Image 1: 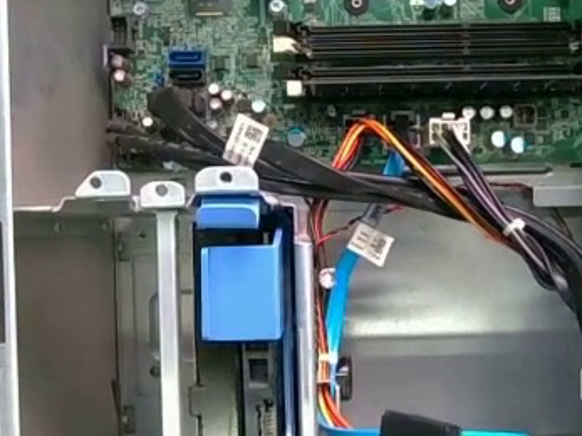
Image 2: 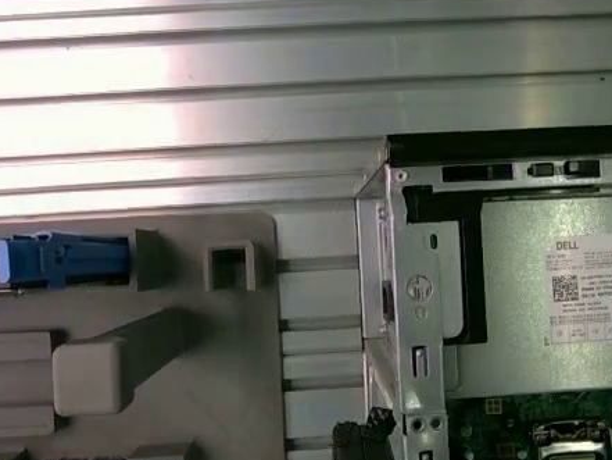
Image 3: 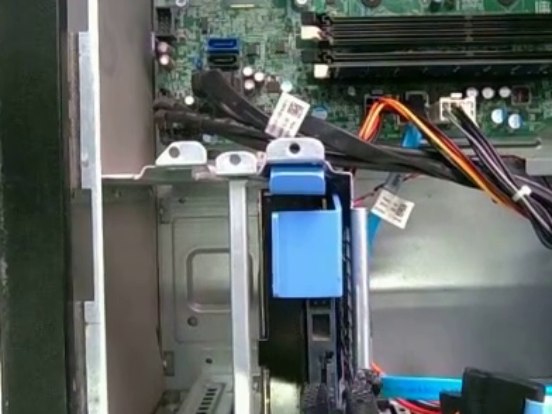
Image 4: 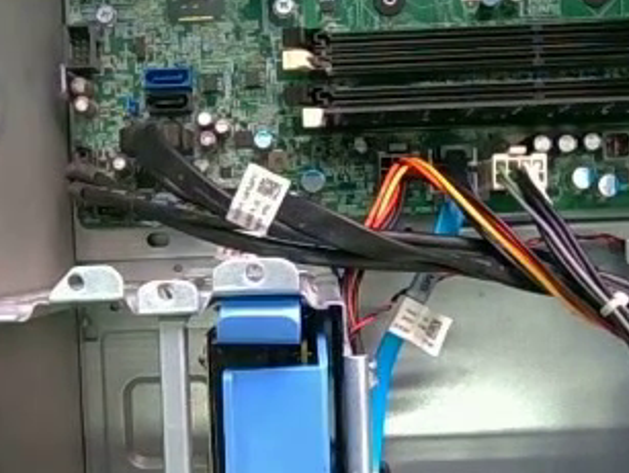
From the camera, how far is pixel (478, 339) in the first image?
~0.336 metres
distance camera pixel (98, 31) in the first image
~0.316 metres
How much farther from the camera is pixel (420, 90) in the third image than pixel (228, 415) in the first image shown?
0.108 metres
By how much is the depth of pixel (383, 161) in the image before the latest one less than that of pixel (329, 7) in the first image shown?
0.078 metres
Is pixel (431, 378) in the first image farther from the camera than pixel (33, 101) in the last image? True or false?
true
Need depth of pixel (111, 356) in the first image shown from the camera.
~0.327 metres
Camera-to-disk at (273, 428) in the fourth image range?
~0.161 metres
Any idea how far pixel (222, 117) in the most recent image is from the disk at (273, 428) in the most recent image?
~0.165 metres
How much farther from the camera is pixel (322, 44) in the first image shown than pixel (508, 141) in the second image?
0.115 metres
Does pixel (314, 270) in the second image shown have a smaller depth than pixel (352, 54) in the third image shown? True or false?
false
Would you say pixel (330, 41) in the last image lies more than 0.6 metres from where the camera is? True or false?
false
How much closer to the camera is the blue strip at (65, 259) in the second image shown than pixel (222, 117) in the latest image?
0.052 metres
